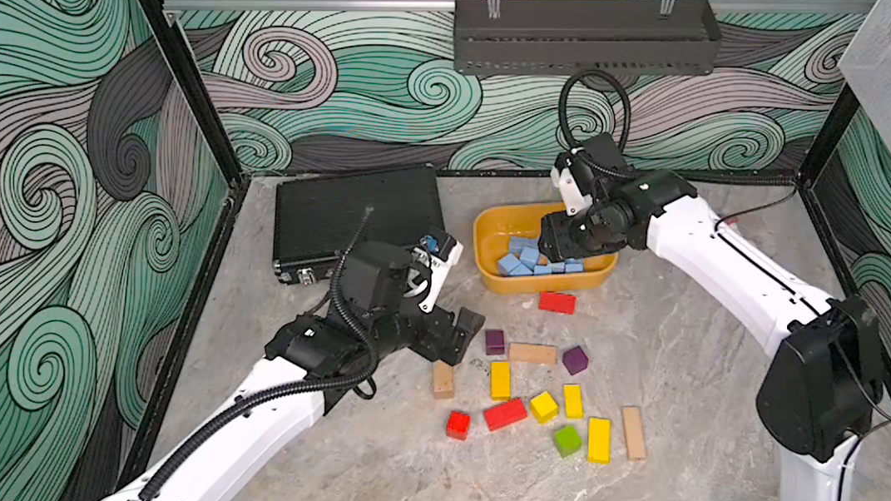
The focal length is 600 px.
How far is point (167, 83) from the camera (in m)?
1.05
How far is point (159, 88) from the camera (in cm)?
101.6
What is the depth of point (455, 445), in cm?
88.1
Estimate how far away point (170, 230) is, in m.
1.05
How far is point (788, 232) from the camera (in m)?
1.15
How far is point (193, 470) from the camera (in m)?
0.45
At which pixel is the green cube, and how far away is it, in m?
(568, 440), 0.873 m
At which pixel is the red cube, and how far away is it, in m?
(457, 423), 0.891 m
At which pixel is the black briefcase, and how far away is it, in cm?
(378, 207), 110.9 cm
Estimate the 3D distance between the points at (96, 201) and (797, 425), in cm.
91.8
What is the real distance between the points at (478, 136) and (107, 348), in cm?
71.7
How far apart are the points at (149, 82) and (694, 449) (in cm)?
102.7
